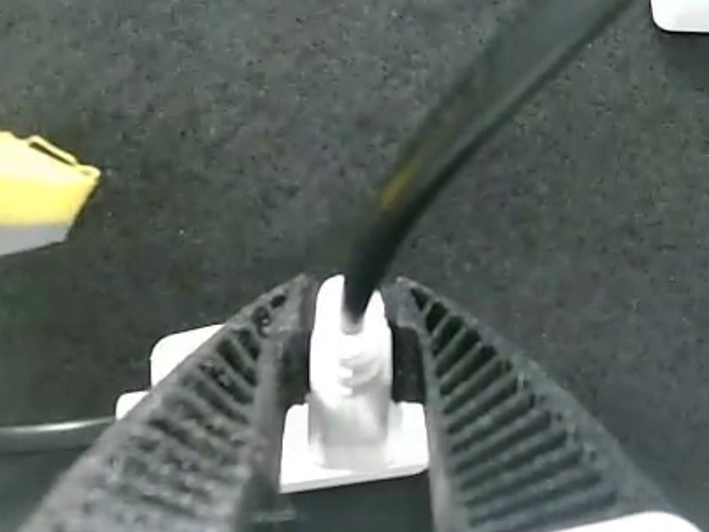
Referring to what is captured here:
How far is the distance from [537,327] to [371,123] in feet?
0.191

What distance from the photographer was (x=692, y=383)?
157 mm

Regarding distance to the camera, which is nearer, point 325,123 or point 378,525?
point 378,525

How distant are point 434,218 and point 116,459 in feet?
0.310

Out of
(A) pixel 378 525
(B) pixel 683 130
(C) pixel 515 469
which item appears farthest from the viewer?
(B) pixel 683 130

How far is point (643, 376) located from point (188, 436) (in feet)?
0.325

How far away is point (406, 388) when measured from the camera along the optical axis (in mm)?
120

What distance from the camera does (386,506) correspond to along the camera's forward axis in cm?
15.2

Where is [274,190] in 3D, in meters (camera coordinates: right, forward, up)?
(-0.017, 0.173, 0.016)

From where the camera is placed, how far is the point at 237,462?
92 millimetres

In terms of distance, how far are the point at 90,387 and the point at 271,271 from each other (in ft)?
0.133

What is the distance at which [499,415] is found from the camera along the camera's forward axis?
97mm

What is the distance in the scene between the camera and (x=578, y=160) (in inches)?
6.83

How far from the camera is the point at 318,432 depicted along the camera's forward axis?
4.95 inches

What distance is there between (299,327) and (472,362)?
1.04 inches

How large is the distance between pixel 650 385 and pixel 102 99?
13.3 centimetres

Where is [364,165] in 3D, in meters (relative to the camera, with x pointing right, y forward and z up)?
(0.002, 0.175, 0.022)

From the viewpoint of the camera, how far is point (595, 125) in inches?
6.94

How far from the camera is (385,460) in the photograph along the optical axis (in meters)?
0.131

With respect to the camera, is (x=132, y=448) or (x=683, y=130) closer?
(x=132, y=448)

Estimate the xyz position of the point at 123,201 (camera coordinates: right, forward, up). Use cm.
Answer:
(-4.9, 17.3, 1.4)

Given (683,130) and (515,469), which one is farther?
(683,130)

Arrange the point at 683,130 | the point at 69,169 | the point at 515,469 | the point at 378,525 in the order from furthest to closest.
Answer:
the point at 683,130 → the point at 378,525 → the point at 69,169 → the point at 515,469
